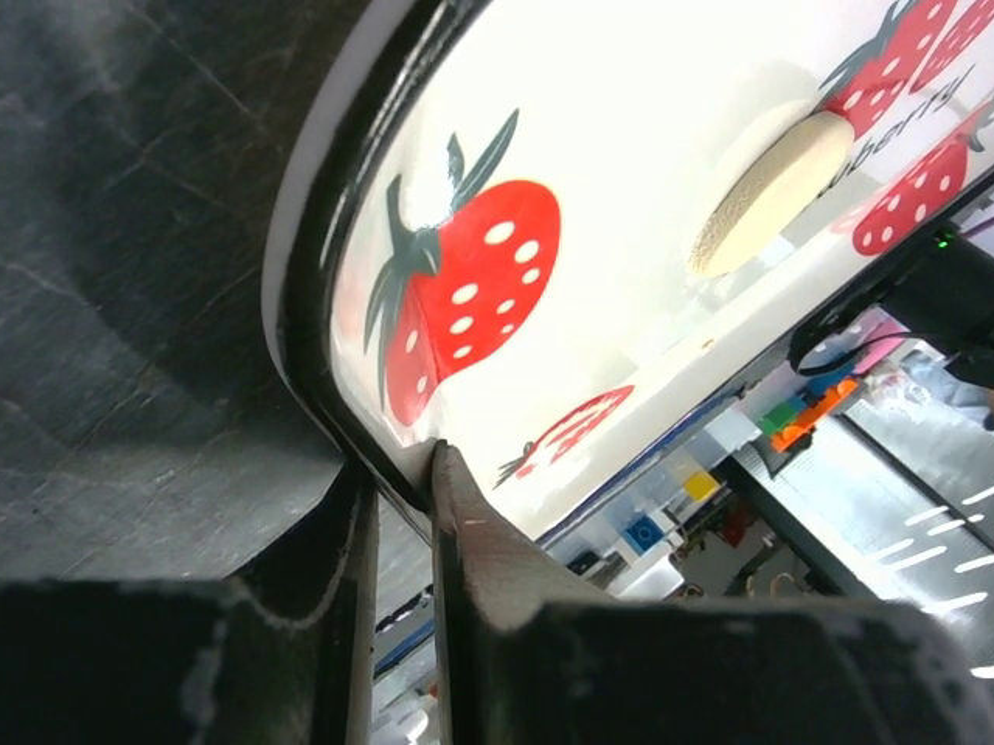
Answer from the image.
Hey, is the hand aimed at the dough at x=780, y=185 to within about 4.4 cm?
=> No
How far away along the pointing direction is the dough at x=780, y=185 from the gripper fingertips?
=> Approx. 6 cm
